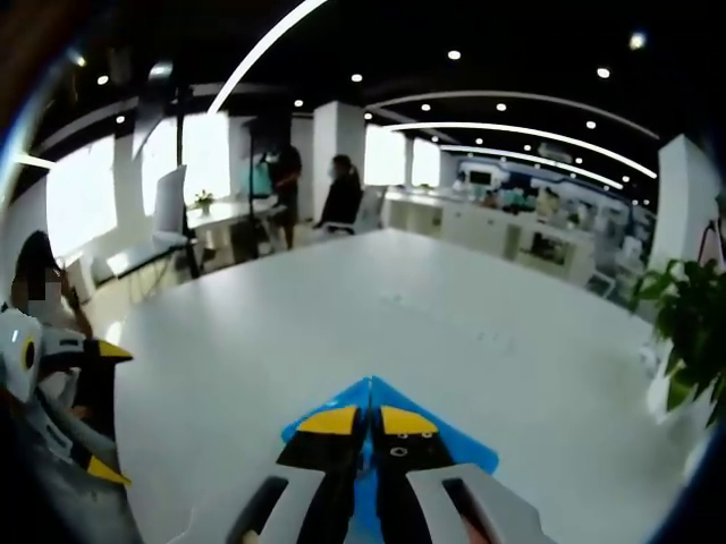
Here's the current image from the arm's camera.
Relative to the camera, is pixel (504, 125) nearer than the container near (467, 449)? Yes or no?
no

Relative to the camera, is pixel (373, 204) nearer than pixel (197, 298)? Yes or no?
no

Relative to the camera, is pixel (418, 244) nearer than pixel (457, 118)? Yes or no?
yes

Relative to the camera, is pixel (345, 147) nearer than pixel (159, 306)? Yes or no?
no

how far between pixel (159, 306) and the container near (467, 449)
Tell me briefly.
As the crow flies, pixel (159, 306) to the container near (467, 449) is 2 ft.

